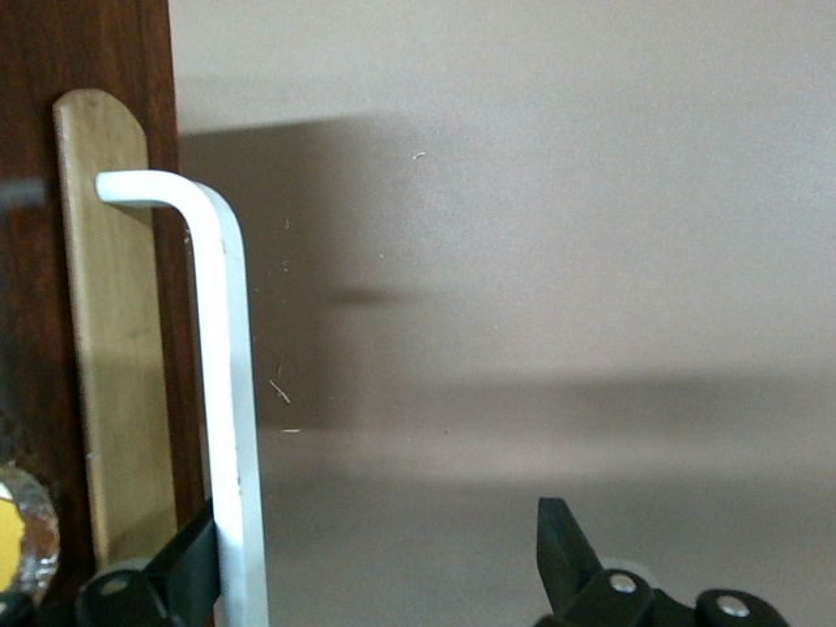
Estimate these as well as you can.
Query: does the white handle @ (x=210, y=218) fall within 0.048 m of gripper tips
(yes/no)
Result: No.
